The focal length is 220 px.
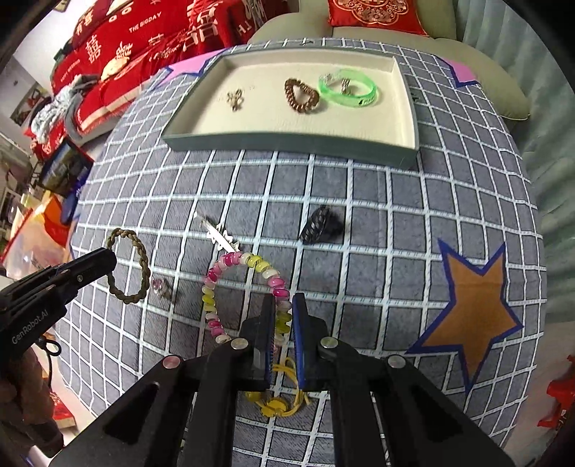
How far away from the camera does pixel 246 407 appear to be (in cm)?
16.0

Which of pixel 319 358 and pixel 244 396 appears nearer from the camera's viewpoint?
pixel 319 358

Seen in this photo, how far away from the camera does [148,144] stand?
0.28m

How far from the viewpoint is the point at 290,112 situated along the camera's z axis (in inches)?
9.18

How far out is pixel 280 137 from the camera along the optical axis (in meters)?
0.20

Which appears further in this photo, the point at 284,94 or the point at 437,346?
the point at 284,94

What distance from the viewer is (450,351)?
5.51 inches

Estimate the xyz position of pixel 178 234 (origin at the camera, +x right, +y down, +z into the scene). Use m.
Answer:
(-0.110, -0.012, 0.218)

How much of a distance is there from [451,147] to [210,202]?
0.29 metres

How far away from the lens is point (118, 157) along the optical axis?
0.958 feet

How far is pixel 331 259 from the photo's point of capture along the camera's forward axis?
0.18m

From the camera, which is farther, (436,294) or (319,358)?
(436,294)

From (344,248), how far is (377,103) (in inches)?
7.86

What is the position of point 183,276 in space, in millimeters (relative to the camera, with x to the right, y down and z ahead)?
(-99, 31, 205)

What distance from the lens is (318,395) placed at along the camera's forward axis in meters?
0.15

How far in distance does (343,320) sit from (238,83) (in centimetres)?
35.1

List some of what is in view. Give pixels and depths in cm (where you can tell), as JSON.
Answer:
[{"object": "grey tray", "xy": [288, 142], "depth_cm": 20.1}, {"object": "yellow cord bracelet", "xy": [277, 406]}, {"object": "silver hair clip", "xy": [219, 235], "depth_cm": 20.3}, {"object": "green bangle", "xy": [349, 88]}, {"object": "brown bead bracelet", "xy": [302, 97]}]

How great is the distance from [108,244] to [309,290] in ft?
0.58
